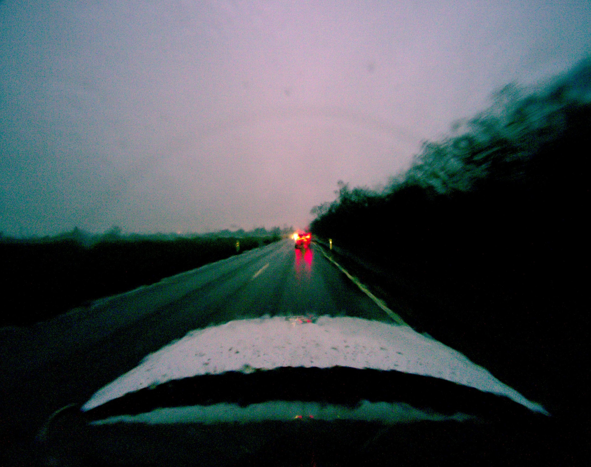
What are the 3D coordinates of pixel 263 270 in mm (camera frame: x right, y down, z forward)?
(-1556, 1614, 9473)

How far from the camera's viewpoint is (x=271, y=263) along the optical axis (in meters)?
11.2

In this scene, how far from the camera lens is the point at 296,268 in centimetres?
943

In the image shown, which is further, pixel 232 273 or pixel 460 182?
pixel 460 182

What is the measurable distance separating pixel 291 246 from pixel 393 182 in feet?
38.7

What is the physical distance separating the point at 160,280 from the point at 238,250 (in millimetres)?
12370

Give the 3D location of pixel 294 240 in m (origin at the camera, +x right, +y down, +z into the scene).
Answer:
(-0.55, 0.85, 23.91)

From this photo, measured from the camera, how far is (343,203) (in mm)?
31249

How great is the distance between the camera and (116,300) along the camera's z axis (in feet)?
19.6

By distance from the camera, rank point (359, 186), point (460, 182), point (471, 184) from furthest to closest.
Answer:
point (359, 186)
point (460, 182)
point (471, 184)

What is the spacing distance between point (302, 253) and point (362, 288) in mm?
17527

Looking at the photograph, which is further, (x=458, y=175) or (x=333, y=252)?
(x=333, y=252)

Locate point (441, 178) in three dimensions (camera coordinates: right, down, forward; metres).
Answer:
(7.81, -2.93, 12.17)

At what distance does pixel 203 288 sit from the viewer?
21.4ft

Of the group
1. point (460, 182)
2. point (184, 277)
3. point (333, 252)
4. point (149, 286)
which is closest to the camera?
point (149, 286)

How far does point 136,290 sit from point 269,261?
5.86 metres

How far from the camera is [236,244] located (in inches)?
817

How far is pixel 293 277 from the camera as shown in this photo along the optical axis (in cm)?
771

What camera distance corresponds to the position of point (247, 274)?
818cm

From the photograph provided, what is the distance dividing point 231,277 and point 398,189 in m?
15.6

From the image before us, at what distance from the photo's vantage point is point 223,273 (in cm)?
885

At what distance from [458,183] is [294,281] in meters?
9.73
